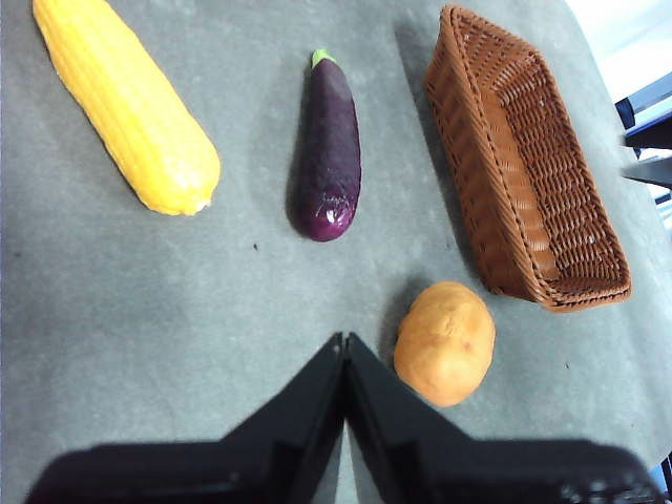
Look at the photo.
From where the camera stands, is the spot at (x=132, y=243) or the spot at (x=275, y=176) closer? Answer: spot at (x=132, y=243)
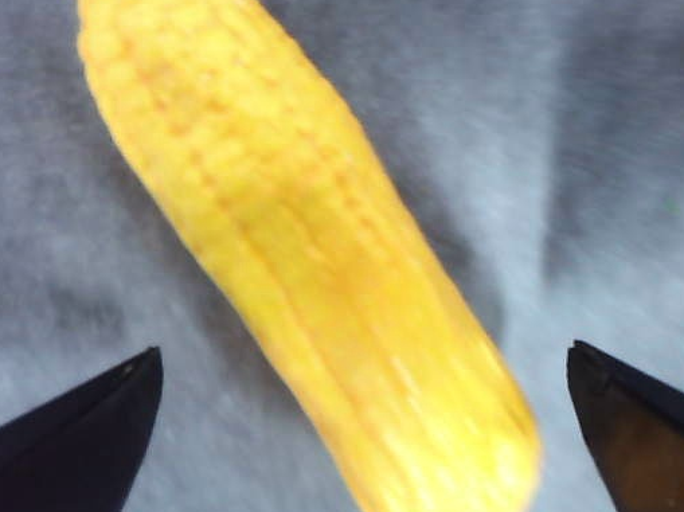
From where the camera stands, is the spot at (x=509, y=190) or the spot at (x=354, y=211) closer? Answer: spot at (x=354, y=211)
